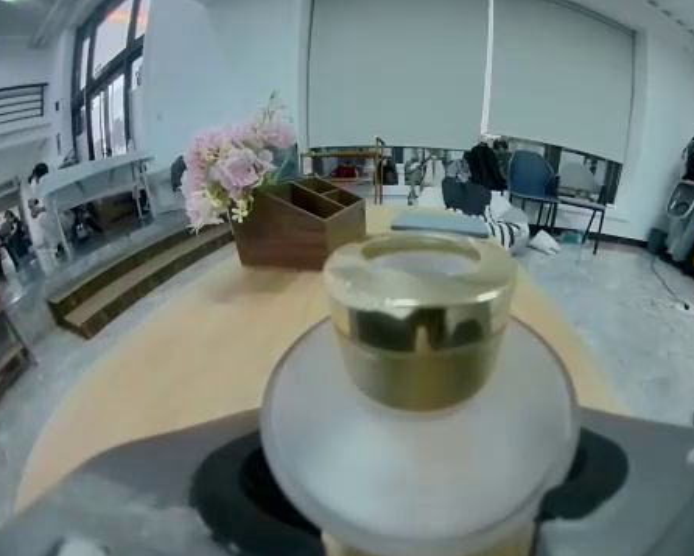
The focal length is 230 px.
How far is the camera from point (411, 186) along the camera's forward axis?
74.52 inches

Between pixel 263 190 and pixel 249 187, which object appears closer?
pixel 249 187

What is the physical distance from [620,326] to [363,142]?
2.335 m

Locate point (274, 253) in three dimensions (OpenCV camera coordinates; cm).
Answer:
(-10.1, -3.4, 33.4)

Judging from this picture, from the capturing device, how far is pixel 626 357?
477 mm

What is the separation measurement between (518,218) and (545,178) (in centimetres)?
61.9

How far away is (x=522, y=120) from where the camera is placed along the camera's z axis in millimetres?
1480

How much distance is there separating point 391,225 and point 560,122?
94.41 inches

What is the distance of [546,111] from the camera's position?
135.0 cm

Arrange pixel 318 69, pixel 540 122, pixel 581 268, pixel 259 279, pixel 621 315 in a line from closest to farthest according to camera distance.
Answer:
pixel 259 279, pixel 621 315, pixel 581 268, pixel 540 122, pixel 318 69

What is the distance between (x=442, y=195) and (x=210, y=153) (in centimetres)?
177.8

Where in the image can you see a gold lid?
[417, 316]

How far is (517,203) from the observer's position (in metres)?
1.513

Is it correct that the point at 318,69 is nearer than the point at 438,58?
No

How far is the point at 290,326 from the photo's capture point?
0.756ft

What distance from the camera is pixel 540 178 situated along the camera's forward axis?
148.2 cm

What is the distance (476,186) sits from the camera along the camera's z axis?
168.7 cm

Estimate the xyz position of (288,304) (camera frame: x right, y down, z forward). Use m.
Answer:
(-0.064, 0.029, 0.263)
